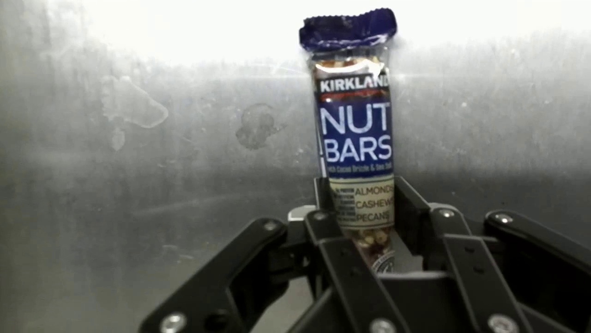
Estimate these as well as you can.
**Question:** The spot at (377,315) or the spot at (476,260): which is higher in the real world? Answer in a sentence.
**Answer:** The spot at (377,315) is higher.

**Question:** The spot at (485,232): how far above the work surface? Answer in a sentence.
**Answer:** It's 5.0 centimetres up.

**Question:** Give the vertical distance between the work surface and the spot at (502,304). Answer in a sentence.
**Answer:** Its height is 9.8 centimetres.

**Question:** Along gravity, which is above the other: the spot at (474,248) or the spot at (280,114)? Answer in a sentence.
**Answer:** It's the spot at (474,248).

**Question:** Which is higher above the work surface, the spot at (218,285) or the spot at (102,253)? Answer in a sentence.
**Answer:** The spot at (218,285) is higher.

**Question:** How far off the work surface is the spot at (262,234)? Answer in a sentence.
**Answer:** Its height is 6.0 centimetres.

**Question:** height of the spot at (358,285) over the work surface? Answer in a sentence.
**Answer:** Its height is 9.2 centimetres.

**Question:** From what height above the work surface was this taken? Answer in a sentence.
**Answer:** The camera is at 16.9 centimetres.

